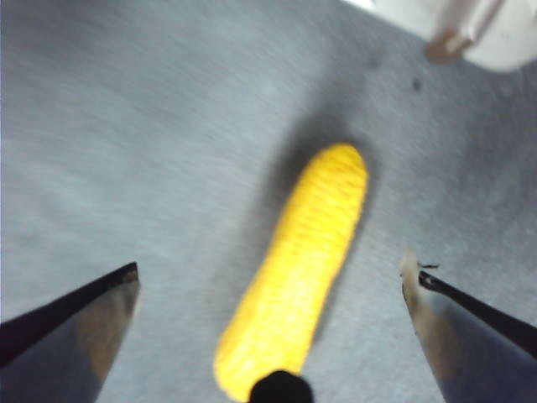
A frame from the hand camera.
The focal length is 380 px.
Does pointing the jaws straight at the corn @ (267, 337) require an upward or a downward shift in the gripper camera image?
Down
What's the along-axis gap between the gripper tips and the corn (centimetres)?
3 cm
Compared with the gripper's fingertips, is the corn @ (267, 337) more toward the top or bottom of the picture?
Bottom
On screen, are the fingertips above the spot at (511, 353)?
Yes
